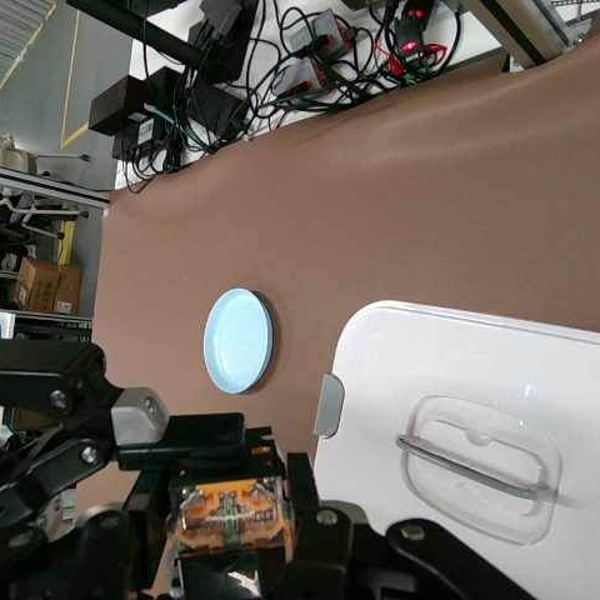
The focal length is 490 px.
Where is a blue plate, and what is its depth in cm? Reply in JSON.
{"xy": [239, 321], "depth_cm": 86.9}
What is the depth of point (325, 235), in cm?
74.7
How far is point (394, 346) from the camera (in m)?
0.455
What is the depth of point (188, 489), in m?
0.124
